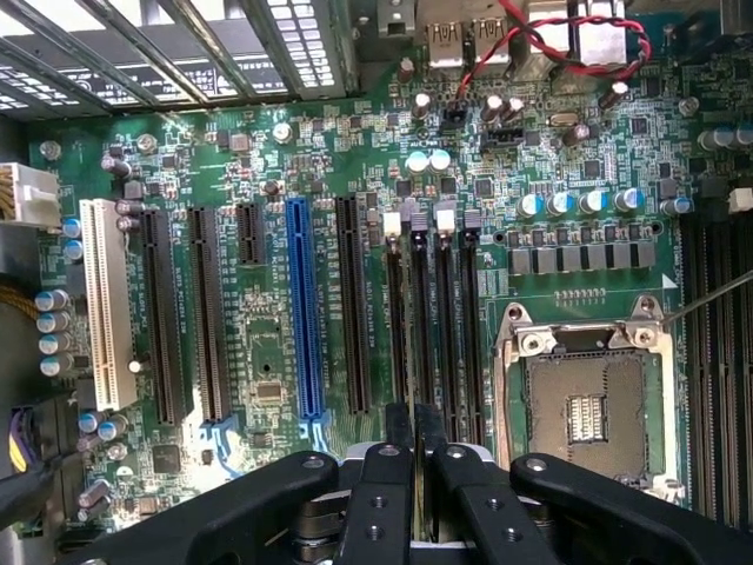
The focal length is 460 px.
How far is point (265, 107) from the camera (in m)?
0.20
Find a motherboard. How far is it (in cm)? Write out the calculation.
Pixel: (278, 271)
Opposite edges: (72, 304), (682, 278)
Span in pixels = sqrt((682 - 72)**2 + (304 - 278)**2) = 611 px
True span ~ 26.5 cm
Distance from the camera = focal length * true span / span in pixels = 460 * 26.5 / 611 = 20.0 cm
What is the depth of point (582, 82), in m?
0.19
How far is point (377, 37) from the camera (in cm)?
18.1
